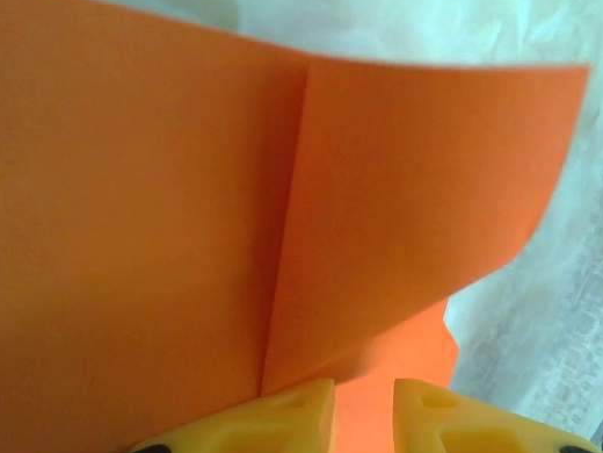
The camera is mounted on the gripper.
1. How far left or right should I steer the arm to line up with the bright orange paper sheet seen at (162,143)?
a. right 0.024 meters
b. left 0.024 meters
b
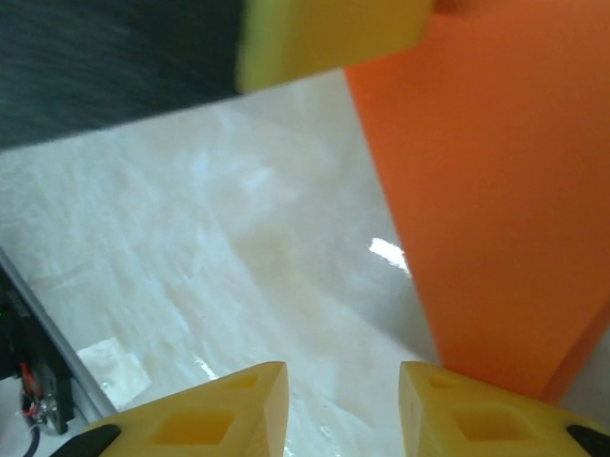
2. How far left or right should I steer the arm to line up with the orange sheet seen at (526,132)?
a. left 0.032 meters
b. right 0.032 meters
b
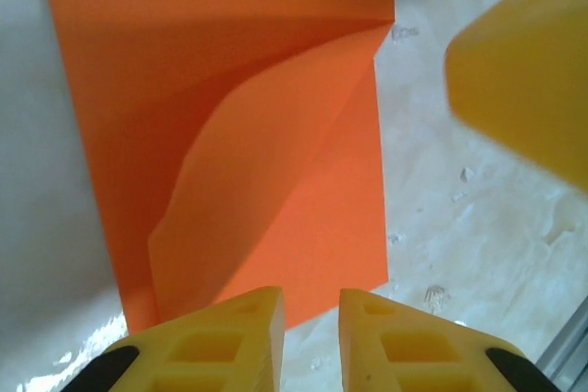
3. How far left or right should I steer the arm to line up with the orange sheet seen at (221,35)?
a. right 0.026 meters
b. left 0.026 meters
b
